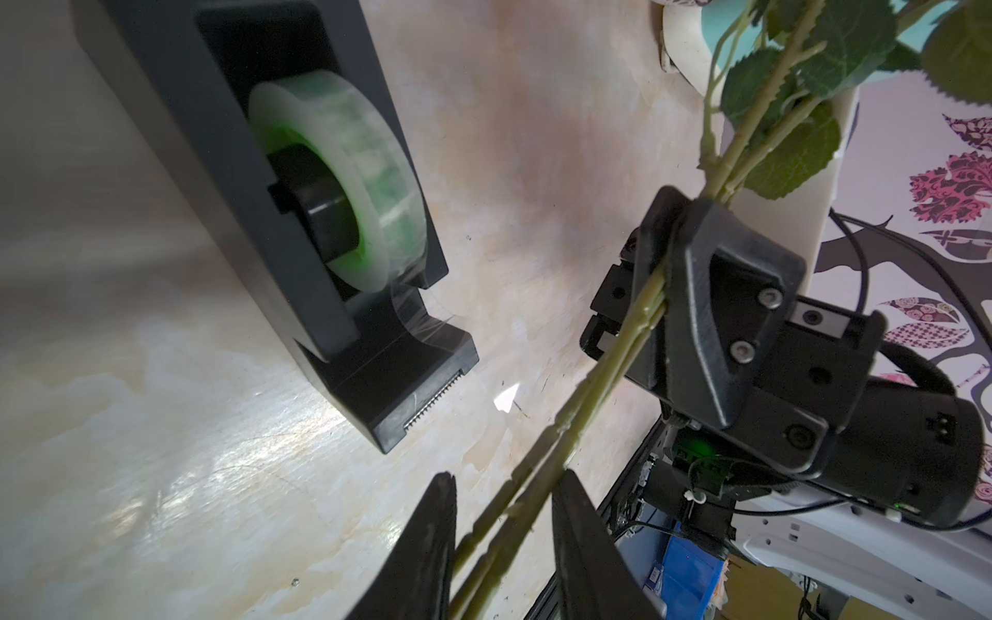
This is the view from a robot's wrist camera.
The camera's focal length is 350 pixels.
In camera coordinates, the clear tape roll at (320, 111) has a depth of 0.068 metres.
